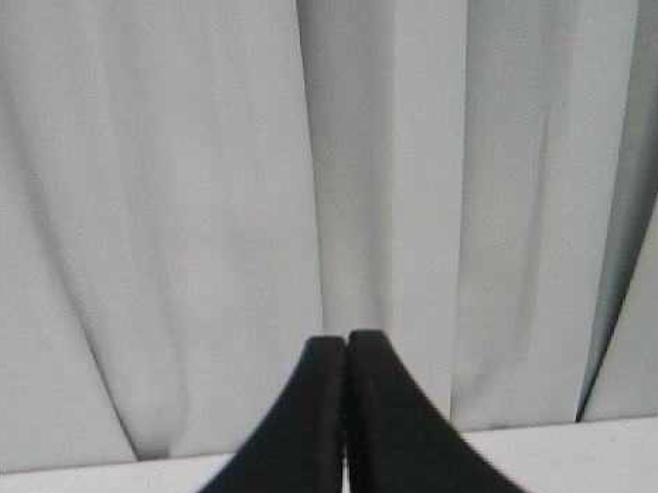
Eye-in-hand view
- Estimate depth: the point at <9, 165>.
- 0.464 meters.
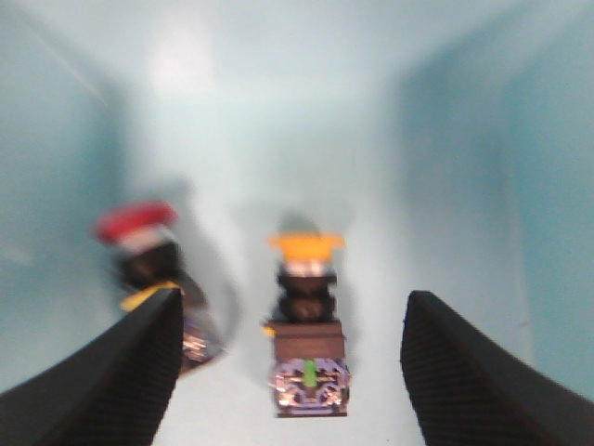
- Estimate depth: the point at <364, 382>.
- 0.236 meters.
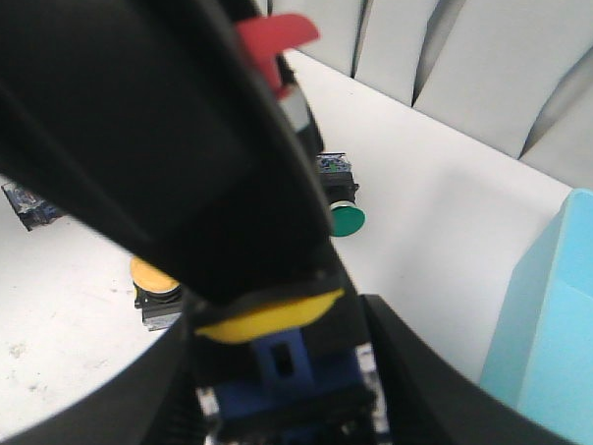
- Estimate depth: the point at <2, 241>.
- 0.390 meters.
